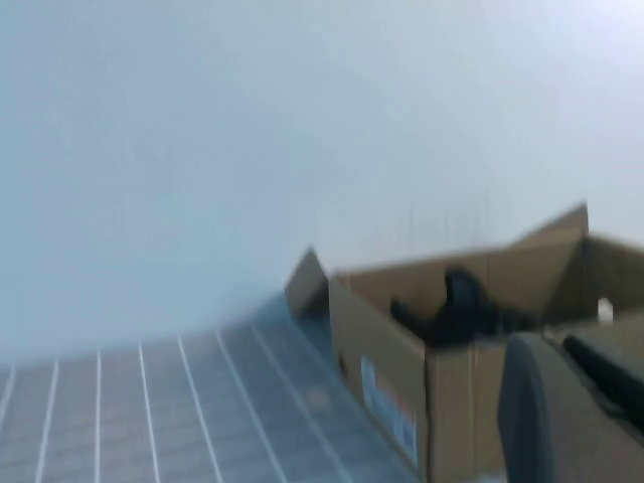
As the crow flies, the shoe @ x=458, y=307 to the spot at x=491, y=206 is 331 millimetres.
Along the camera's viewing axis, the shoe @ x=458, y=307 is 590 millimetres out.
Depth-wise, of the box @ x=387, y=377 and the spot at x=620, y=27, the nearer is the box @ x=387, y=377.
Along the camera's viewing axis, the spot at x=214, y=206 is 728 millimetres out.
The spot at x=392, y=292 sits 646 millimetres from the camera.
